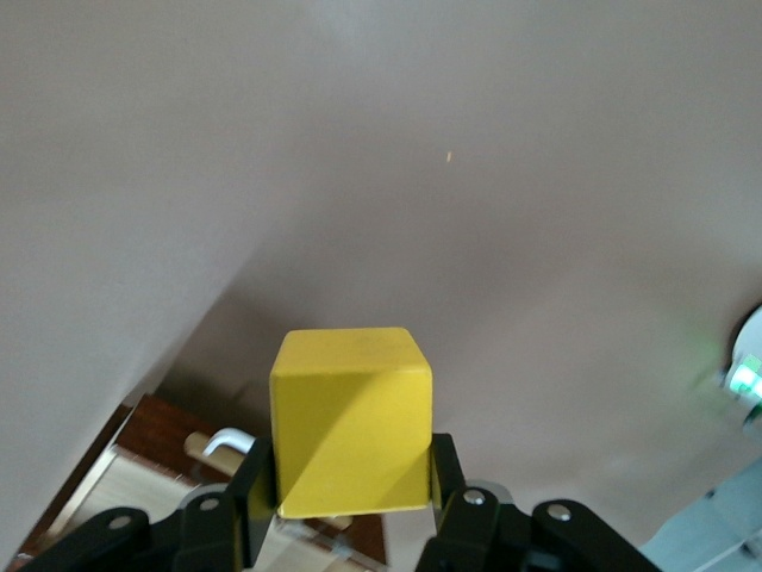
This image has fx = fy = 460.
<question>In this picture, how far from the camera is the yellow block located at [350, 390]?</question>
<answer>That's 14 centimeters.</answer>
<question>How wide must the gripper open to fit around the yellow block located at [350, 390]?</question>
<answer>About 5 centimeters.</answer>
